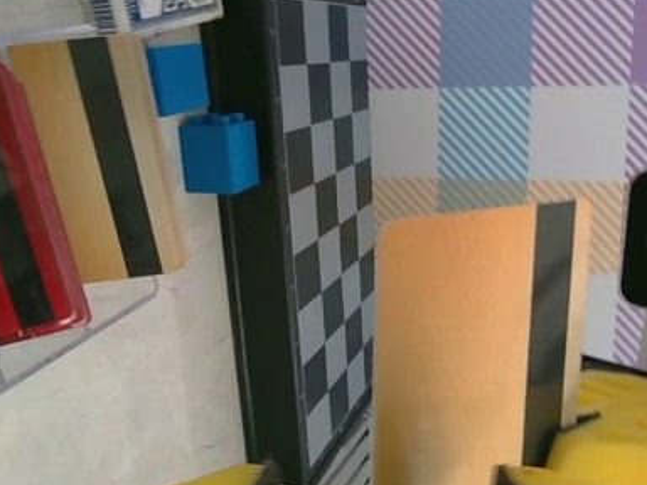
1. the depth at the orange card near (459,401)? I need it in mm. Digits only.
100
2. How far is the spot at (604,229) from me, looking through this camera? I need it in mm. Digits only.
608
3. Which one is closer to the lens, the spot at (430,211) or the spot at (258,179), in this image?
spot at (258,179)
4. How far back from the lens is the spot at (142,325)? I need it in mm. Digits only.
360
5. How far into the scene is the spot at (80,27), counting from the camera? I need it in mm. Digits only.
308
